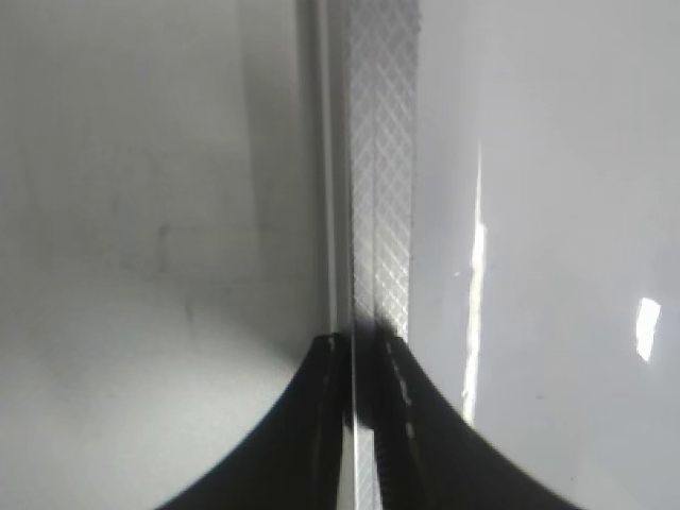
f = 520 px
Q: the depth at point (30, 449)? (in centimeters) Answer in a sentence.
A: Along the camera's viewing axis, point (30, 449) is 11.0 cm out.
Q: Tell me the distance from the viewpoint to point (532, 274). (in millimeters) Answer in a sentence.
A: Point (532, 274) lies at roughly 134 mm from the camera.
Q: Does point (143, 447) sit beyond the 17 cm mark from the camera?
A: no
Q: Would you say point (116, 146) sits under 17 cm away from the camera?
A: yes
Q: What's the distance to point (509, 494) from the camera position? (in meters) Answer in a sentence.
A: Point (509, 494) sits 0.064 m from the camera.
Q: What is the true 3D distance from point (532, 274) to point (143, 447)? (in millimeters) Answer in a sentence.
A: Between point (532, 274) and point (143, 447), the distance is 101 mm.
